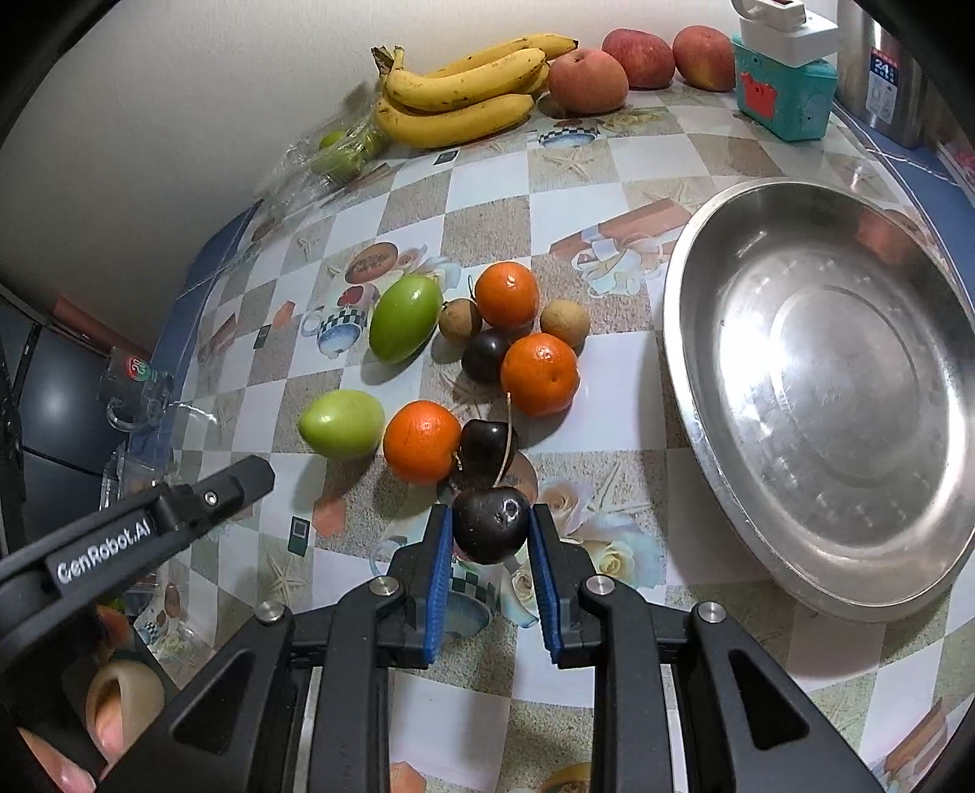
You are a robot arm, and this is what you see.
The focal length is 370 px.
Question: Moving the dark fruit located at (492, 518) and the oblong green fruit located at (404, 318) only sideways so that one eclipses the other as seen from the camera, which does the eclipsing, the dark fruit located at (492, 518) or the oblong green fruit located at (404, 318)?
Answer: the dark fruit

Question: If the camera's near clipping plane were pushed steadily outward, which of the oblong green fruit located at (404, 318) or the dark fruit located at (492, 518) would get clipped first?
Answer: the dark fruit

